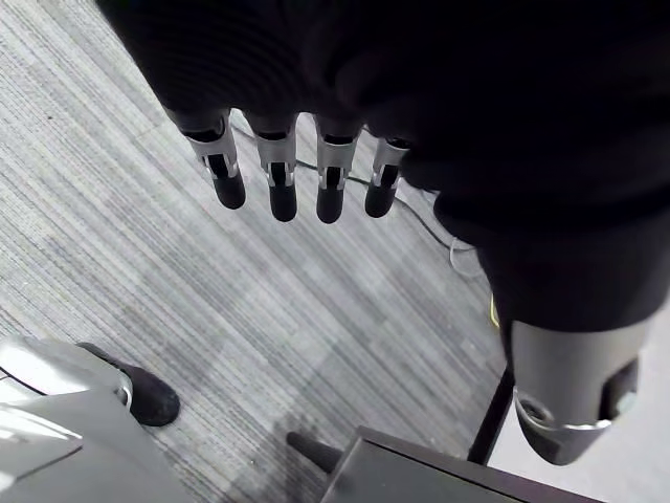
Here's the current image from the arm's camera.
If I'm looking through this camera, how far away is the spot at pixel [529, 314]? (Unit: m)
about 0.063 metres
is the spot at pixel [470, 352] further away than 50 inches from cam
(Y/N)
N
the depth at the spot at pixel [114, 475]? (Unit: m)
about 0.154 metres
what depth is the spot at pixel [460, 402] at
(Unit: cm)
about 81.4 centimetres
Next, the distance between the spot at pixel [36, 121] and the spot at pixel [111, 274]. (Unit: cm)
about 28.4 centimetres
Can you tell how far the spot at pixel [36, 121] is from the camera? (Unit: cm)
about 52.2 centimetres
